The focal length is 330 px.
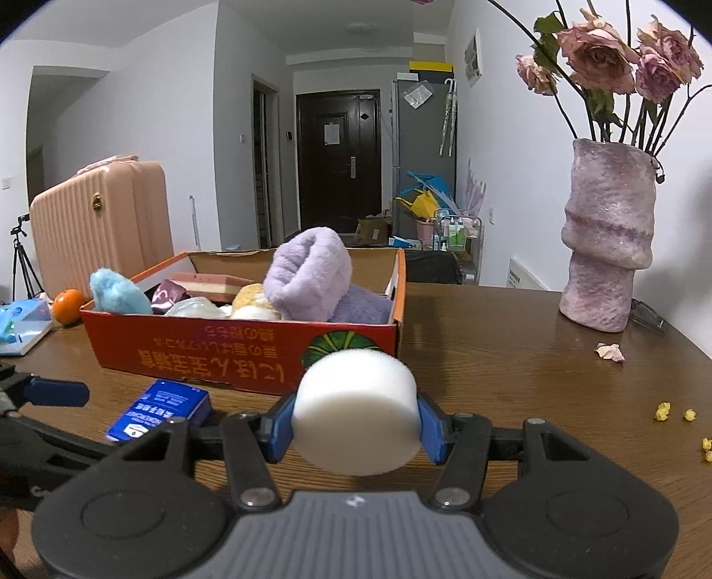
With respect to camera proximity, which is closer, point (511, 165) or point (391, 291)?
point (391, 291)

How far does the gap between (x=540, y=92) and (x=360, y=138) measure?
4348 mm

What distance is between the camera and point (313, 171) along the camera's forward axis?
4.331 m

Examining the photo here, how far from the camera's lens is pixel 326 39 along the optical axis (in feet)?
9.722

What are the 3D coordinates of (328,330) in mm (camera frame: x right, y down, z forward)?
(-19, 6, 223)

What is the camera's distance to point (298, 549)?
0.139 feet

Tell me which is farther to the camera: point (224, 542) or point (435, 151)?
point (435, 151)

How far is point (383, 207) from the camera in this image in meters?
4.487

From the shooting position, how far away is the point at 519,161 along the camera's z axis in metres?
1.124

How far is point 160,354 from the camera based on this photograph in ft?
0.849

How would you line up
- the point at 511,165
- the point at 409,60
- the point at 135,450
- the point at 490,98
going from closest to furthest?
1. the point at 135,450
2. the point at 511,165
3. the point at 490,98
4. the point at 409,60

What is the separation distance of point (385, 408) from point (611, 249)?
35.7 cm

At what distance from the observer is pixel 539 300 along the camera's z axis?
17.41 inches

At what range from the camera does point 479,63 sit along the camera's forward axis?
1.413 meters

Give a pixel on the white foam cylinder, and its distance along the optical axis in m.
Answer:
[356, 411], 0.115 m

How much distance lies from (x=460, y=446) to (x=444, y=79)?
3.151 meters

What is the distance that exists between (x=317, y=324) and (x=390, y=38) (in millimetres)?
4402

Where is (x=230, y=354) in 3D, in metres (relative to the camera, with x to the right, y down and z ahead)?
(-0.099, 0.025, 0.245)
